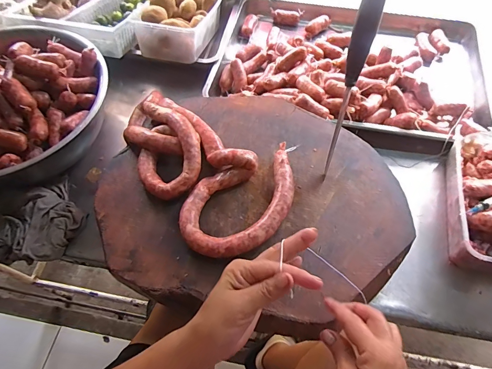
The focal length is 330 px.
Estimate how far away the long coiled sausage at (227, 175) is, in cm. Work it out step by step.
Endpoints: (127, 130), (293, 196)
Real size: about 27.9 cm
Apparent size = sqrt((293 - 127)^2 + (196 - 130)^2) = 179 px
Depth = focal length * real size / apparent size = 330 * 27.9 / 179 = 51.4 cm
